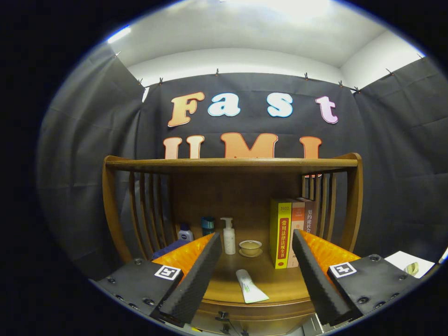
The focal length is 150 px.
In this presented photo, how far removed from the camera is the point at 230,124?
1.078 metres

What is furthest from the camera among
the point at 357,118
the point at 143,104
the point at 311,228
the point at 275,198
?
the point at 143,104

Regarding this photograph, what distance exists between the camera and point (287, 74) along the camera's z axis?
1.131 meters

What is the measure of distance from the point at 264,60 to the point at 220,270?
6.423 ft

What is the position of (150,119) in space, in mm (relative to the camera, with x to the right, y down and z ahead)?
(-704, -505, 1239)

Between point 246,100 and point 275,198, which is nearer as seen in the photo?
point 275,198

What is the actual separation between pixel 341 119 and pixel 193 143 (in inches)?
47.97

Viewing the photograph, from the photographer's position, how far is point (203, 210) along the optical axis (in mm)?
629

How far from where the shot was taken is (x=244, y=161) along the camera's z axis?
9.96 inches

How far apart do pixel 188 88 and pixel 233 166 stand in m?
1.352

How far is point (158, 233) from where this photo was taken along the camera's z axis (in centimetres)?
55.8

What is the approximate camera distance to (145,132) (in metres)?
1.224

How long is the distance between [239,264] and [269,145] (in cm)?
83.8

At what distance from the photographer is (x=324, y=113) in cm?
96.4

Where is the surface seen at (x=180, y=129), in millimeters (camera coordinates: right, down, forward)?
(-366, -351, 1169)

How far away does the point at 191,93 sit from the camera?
3.979 ft

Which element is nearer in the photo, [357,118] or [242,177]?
[242,177]

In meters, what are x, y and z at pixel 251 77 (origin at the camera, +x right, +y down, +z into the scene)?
(0.185, -0.925, 1.125)

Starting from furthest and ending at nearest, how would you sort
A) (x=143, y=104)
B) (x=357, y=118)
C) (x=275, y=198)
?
(x=143, y=104) > (x=357, y=118) > (x=275, y=198)

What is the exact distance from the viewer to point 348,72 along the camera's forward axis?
3.341 feet

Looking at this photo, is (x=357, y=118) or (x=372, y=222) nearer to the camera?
(x=372, y=222)

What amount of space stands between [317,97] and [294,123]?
15.82 inches

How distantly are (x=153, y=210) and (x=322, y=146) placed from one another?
1132 millimetres
